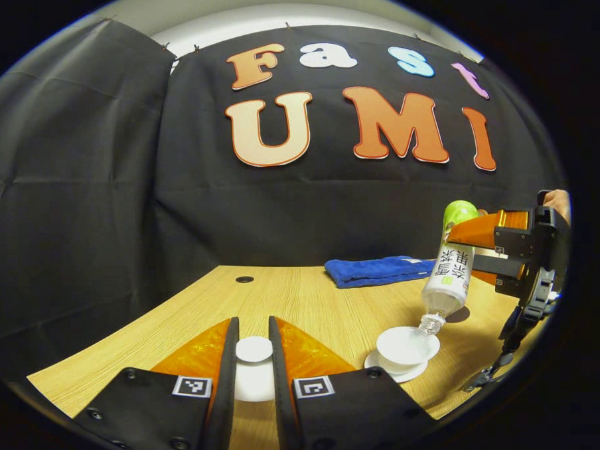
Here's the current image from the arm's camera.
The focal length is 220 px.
Which one's further back, the white teacup lid located at 253,350 or the folded blue towel located at 377,271?
Answer:
I'd go with the folded blue towel.
From where this photo was taken, how far away is the table located at 305,301, in cm? Roughly is fine.
Answer:
It's roughly 52cm from the lens.
Depth to the spot at 121,109, please. (Unit: cm) Roughly is fine.
Answer:
Close to 45cm.
